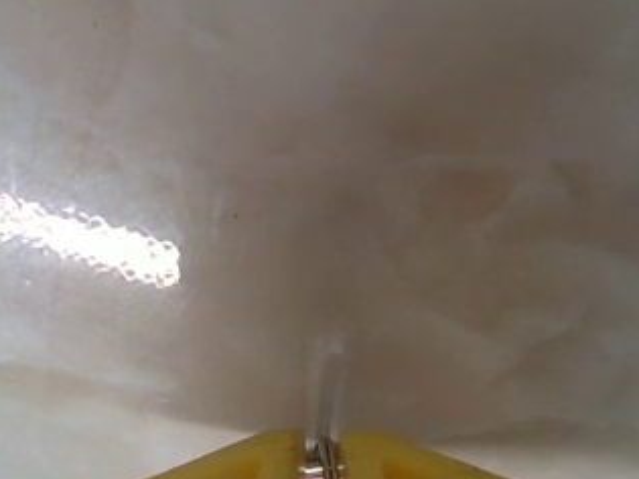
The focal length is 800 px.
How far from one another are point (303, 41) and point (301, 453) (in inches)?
1.80

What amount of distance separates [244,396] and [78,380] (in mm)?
21

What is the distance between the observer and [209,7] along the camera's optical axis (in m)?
0.08

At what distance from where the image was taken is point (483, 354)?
0.313 ft

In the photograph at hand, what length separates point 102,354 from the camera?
0.325ft

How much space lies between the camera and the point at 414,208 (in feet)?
0.29

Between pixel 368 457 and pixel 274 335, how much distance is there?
0.065 feet

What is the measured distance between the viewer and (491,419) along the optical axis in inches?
3.92

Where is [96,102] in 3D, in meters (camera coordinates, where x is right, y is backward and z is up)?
(-0.024, -0.084, 0.015)

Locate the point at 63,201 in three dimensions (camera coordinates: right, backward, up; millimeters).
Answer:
(-29, -90, 4)

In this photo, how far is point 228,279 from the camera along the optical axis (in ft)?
0.30

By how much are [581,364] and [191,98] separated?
0.05 m

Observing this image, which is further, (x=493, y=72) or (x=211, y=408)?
(x=211, y=408)

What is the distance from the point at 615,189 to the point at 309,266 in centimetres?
3.4

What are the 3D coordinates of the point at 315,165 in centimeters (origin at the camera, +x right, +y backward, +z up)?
(0.0, -8.6, 0.8)

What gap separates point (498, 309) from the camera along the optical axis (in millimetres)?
92

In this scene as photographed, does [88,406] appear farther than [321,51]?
Yes

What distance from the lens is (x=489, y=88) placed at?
0.08m

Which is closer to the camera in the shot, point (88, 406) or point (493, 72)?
point (493, 72)

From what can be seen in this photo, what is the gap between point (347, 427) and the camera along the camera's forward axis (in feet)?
0.33

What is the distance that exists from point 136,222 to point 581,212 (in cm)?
4.9
